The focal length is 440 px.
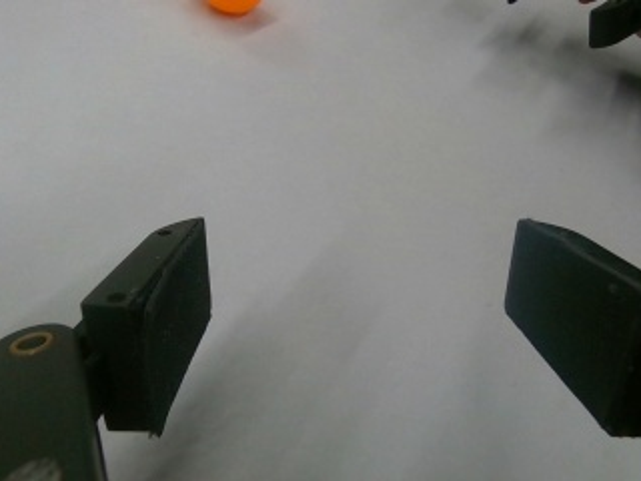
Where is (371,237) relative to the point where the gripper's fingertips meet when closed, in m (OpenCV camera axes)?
(0.011, -0.003, 0.059)

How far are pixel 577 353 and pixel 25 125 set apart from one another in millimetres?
185

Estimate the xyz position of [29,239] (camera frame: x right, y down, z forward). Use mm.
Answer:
(-90, 0, 132)

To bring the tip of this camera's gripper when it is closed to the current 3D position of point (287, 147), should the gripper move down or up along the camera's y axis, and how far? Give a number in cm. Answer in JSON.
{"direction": "up", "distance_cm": 4.2}

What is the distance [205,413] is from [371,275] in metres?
0.074

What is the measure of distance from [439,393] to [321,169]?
0.099 metres

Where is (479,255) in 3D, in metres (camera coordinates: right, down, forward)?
(0.066, 0.006, 0.180)

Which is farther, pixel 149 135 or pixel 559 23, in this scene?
pixel 559 23

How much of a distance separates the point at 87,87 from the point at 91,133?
0.090 ft

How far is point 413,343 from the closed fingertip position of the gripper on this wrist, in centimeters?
5.4

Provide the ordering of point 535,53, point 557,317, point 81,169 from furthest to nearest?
point 535,53 → point 81,169 → point 557,317

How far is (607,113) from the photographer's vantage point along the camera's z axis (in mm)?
288

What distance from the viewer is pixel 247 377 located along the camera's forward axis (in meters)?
0.126

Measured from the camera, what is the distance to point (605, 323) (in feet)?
0.245

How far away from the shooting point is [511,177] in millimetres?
218

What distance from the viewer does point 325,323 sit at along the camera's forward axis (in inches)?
5.63

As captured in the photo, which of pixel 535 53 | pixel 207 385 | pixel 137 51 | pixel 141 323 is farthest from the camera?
pixel 535 53

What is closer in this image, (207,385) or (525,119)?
(207,385)

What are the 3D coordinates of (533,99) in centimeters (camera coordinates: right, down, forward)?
(13.3, -8.8, 27.3)

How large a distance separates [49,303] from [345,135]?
0.137 m

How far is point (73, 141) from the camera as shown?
15.8 centimetres

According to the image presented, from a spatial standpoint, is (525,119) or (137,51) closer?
(137,51)

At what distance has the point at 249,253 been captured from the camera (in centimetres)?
15.1

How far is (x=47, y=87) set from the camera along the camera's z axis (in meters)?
0.170

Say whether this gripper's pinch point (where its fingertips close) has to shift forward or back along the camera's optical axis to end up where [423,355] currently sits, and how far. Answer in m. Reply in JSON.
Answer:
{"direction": "forward", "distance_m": 0.034}

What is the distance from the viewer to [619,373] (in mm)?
72

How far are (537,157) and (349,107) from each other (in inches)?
4.21
